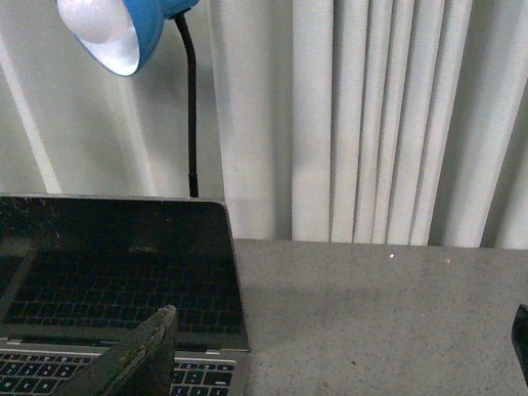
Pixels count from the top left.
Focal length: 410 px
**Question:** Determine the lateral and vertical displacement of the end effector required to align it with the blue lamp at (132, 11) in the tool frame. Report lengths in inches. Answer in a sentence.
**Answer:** The alignment correction needed for the blue lamp at (132, 11) in the gripper's own frame is 6.1 inches left and 2.2 inches up.

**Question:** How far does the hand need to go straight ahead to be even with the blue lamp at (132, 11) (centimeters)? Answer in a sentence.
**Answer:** Along the gripper's pointing direction, the blue lamp at (132, 11) lies ahead of the fingertips by 30.6 centimeters.

